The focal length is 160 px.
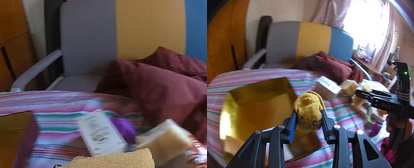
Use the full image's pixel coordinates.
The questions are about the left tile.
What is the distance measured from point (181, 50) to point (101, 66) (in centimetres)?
48.1

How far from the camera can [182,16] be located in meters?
0.715

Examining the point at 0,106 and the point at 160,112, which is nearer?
the point at 160,112

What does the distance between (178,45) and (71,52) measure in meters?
0.649

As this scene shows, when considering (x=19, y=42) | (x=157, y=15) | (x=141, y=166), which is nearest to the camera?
(x=141, y=166)

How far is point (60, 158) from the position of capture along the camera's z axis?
10.25 inches

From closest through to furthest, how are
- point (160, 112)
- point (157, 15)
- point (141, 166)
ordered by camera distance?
point (141, 166)
point (160, 112)
point (157, 15)

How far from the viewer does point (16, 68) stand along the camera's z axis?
1.150m

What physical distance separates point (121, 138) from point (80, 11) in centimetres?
88.9

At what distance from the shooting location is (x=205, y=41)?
701mm

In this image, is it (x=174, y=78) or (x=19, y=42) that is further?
(x=19, y=42)

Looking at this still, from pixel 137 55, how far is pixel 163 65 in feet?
0.887

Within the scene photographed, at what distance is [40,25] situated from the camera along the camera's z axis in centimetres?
129.0

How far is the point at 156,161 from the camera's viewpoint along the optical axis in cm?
19.0

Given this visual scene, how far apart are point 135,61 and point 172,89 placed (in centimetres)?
58.5

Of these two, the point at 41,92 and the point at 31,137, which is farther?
the point at 41,92

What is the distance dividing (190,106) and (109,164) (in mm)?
251

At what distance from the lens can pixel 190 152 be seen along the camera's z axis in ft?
0.583

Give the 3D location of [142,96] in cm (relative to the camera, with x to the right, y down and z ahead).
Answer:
(8.0, 2.4, 31.4)

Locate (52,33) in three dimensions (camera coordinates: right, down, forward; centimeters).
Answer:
(-36.9, -39.6, 108.1)

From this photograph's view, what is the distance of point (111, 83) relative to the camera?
46.0 cm

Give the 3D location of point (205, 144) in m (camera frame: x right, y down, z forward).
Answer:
(0.206, 0.108, 0.245)

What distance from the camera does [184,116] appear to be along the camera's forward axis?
273 mm
